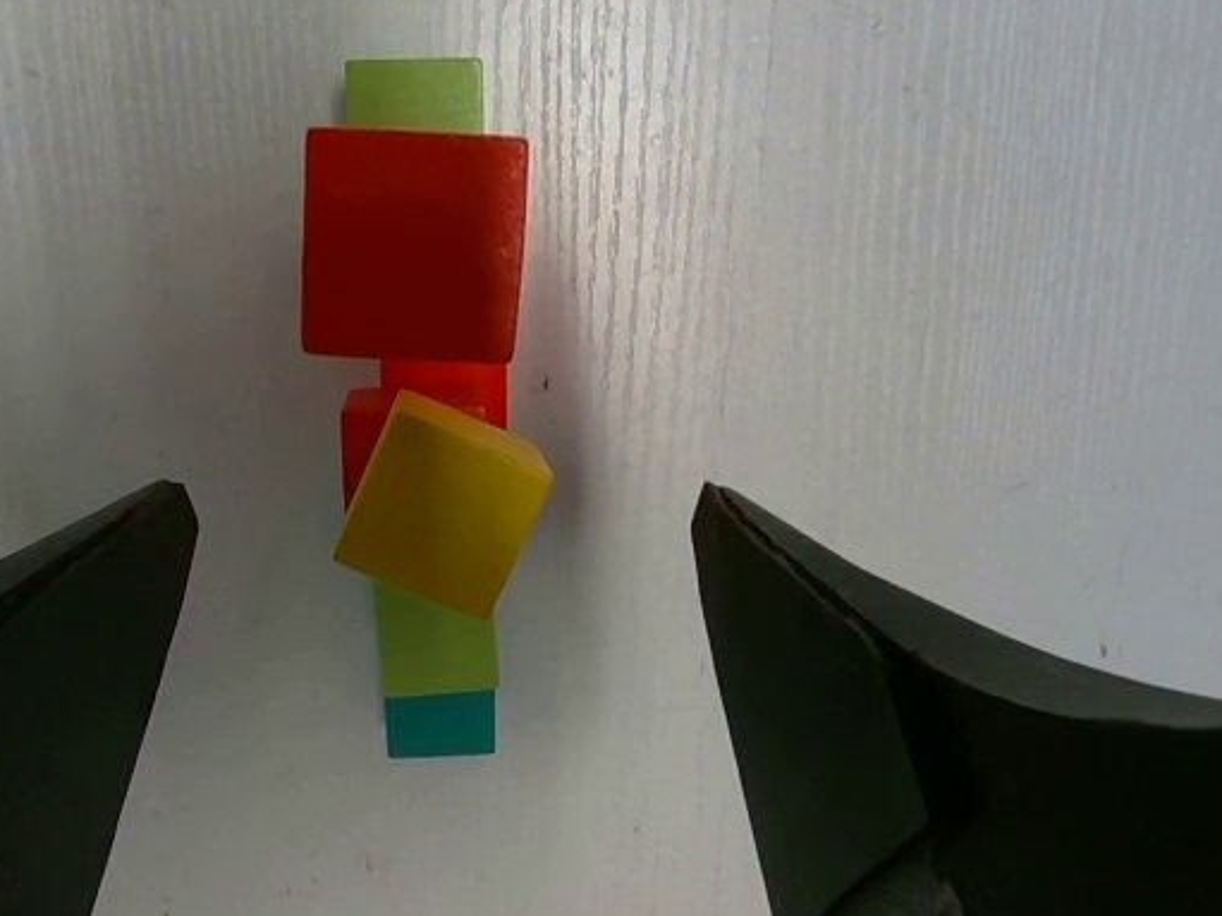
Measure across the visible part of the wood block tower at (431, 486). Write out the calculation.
Real size: about 14.9 cm
Edge pixels: (401, 59), (451, 754)
Size in pixels = sqrt((451 - 401)^2 + (754 - 59)^2) = 697 px
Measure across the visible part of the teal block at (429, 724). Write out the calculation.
Real size: about 2.4 cm
Edge pixels: (386, 724), (493, 724)
Size in pixels = 493 - 386 = 107 px
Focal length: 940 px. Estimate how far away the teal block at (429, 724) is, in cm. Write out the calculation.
Depth = focal length * real size / size in pixels = 940 * 2.4 / 107 = 21.1 cm
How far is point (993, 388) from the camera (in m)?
0.215
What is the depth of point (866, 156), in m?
0.201
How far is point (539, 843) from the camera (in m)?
0.236
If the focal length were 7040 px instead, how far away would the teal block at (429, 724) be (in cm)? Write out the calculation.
Depth = focal length * real size / size in pixels = 7040 * 2.4 / 107 = 157.9 cm
